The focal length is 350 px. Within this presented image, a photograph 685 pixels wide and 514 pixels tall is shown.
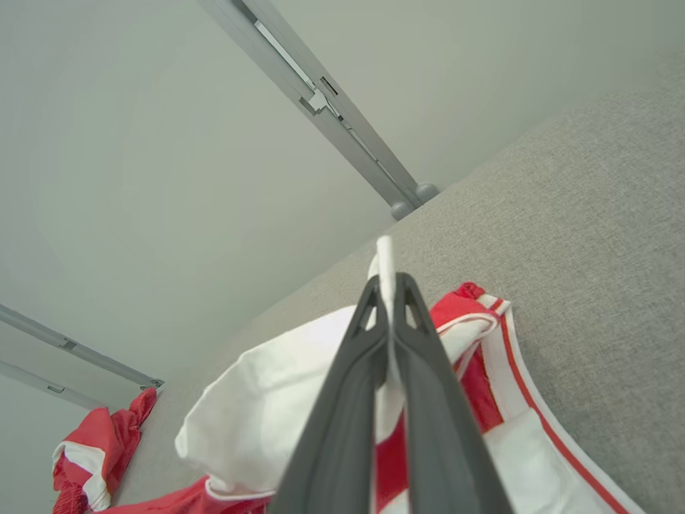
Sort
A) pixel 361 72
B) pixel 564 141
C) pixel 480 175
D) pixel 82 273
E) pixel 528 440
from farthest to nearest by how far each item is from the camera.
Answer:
1. pixel 82 273
2. pixel 361 72
3. pixel 480 175
4. pixel 564 141
5. pixel 528 440

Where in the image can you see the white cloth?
(384, 265)

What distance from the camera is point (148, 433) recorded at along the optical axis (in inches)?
19.88

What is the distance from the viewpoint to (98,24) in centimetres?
54.1

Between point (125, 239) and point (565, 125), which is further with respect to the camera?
point (125, 239)

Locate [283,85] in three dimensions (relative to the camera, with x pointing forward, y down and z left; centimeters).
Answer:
(57.3, -27.6, 9.3)

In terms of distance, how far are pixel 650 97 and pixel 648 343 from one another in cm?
20.7

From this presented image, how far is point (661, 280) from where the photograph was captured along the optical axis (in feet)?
0.506

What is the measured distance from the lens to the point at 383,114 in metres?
0.585

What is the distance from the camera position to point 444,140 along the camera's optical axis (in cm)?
60.3

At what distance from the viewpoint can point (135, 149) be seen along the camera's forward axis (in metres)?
0.660

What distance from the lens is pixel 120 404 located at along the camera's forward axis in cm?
105.6

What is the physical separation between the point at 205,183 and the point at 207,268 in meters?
0.216

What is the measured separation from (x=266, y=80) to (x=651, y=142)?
1.728 feet

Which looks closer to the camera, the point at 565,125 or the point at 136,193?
the point at 565,125

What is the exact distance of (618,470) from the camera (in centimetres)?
12.5

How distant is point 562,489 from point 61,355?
1.240 m

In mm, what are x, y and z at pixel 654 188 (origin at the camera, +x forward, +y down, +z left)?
(186, -41, -184)

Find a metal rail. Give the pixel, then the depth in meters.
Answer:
(350, 136), 0.617 meters
